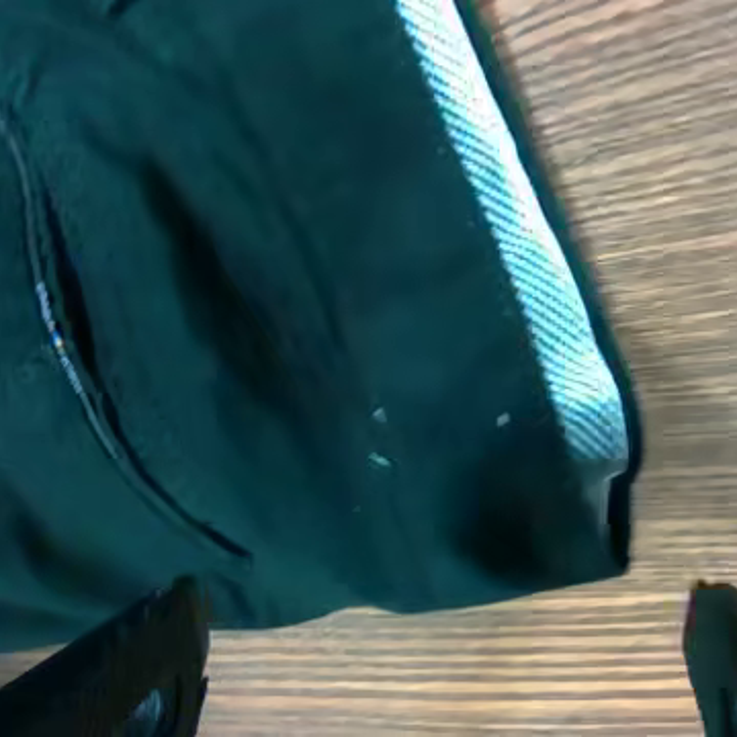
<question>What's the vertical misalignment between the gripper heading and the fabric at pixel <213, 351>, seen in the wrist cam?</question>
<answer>up by 0.6 centimeters</answer>
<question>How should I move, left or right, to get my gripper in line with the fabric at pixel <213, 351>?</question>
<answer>left</answer>
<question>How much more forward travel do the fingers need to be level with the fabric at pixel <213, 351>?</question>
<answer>around 7.9 centimeters</answer>
